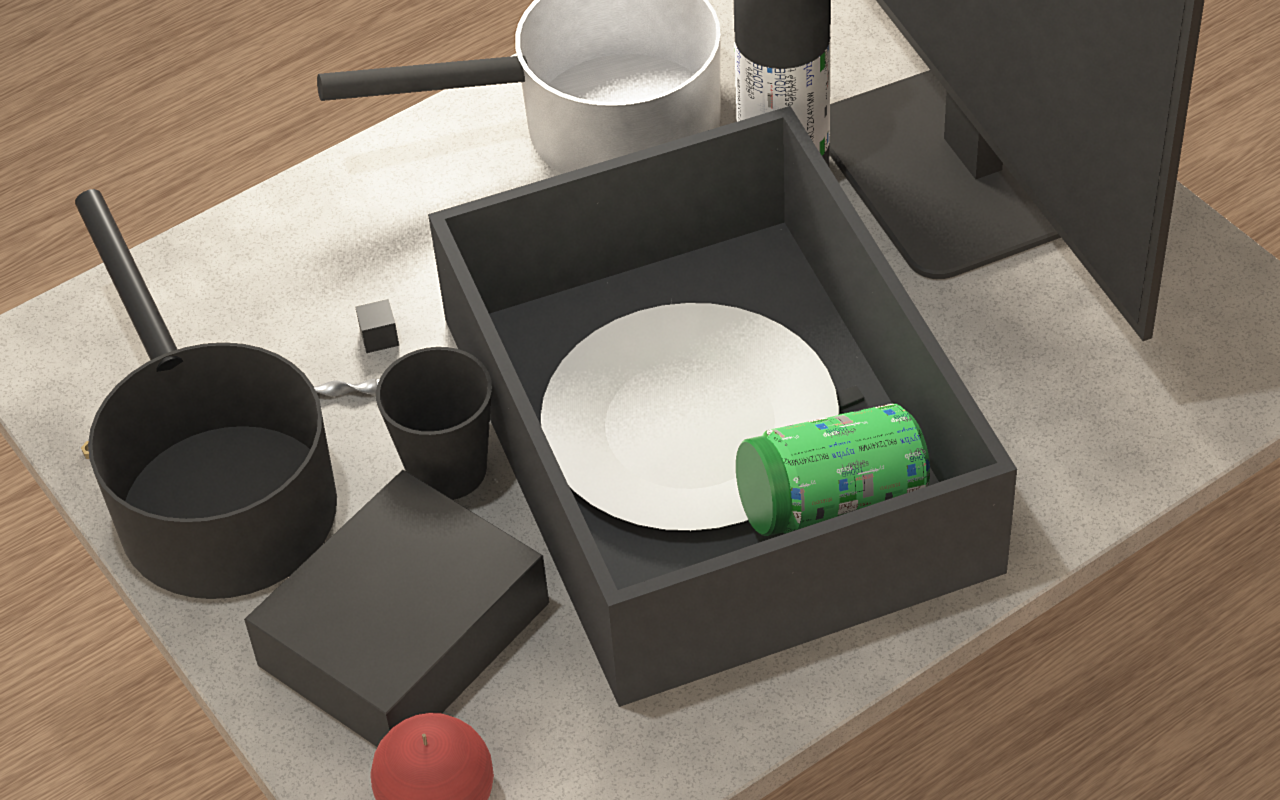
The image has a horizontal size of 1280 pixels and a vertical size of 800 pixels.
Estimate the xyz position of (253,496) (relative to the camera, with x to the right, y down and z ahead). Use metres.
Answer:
(-0.292, 0.073, 1.891)

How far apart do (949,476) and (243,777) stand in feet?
3.223

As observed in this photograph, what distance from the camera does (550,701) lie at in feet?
5.780

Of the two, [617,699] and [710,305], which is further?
[710,305]

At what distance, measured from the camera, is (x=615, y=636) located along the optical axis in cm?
169.3

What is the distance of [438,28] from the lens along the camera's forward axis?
3.256m

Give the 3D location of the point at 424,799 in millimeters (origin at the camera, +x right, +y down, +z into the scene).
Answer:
(-141, 262, 1643)

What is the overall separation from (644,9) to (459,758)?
30.41 inches

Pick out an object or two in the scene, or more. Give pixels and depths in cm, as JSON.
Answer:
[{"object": "pot", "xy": [206, 450], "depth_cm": 192.3}, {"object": "box", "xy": [398, 609], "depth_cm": 174.8}]

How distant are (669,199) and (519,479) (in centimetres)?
26.7

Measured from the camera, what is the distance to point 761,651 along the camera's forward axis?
1771mm

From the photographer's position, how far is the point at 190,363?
1880 mm

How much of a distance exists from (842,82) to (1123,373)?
1.301ft

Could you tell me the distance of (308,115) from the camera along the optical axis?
3.160m

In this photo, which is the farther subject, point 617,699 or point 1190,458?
point 1190,458

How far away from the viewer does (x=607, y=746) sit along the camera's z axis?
1735 mm

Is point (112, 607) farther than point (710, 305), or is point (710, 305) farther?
point (112, 607)

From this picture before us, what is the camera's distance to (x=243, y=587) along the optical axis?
1.829 metres
